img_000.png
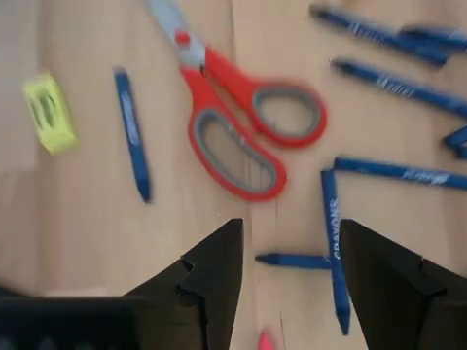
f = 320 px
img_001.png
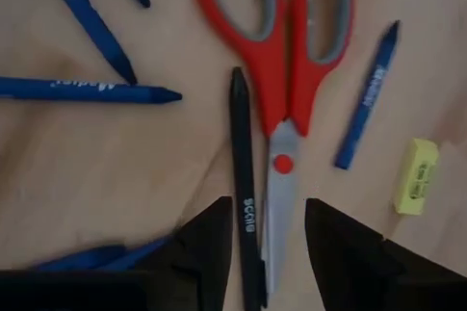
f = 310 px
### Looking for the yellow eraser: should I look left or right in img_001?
Right

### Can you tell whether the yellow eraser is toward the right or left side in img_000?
Left

